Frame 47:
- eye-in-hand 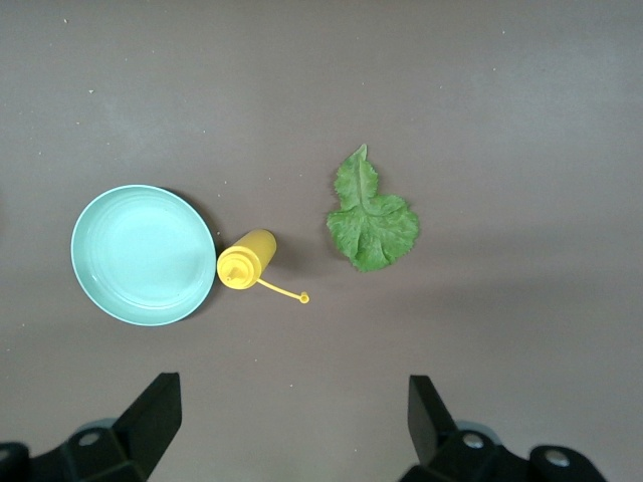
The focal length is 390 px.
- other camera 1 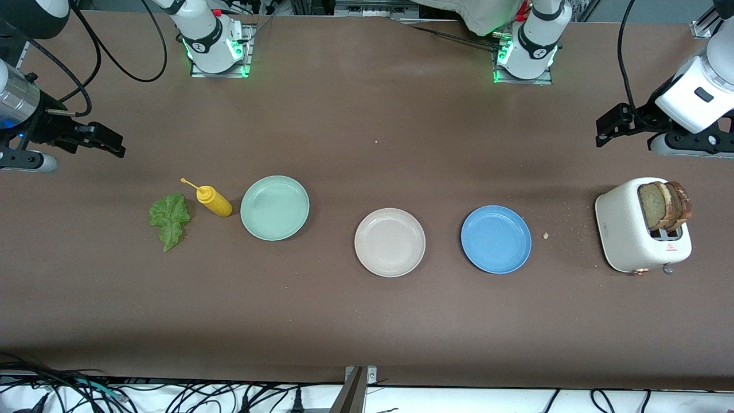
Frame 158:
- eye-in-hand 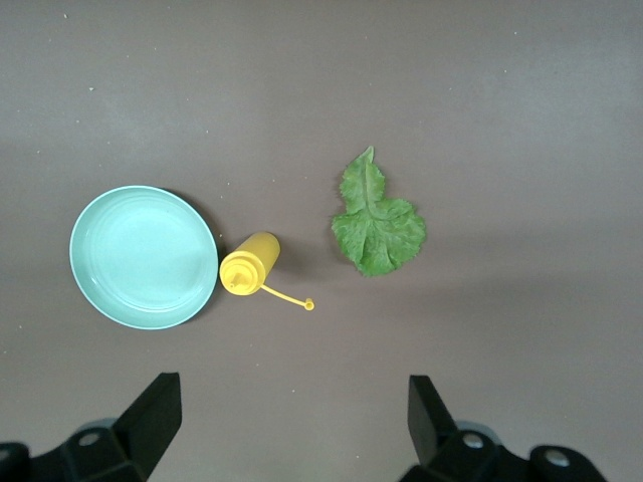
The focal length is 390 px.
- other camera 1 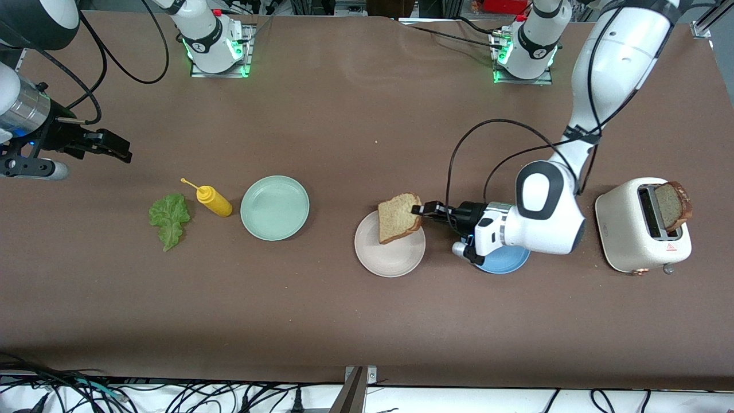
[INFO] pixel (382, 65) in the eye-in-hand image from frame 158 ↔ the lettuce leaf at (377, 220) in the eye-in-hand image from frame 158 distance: 0.20 meters
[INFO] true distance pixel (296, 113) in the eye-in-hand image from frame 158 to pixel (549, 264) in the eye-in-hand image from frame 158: 0.41 meters
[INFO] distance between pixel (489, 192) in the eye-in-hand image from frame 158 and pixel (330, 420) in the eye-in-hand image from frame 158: 0.41 meters
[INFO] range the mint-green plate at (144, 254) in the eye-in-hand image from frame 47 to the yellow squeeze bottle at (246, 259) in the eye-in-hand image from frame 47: 0.23 meters
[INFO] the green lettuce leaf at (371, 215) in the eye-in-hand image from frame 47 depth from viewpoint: 0.53 meters
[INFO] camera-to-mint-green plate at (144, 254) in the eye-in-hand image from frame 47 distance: 0.55 meters
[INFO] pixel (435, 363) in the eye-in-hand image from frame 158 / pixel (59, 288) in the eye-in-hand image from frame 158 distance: 0.56 meters
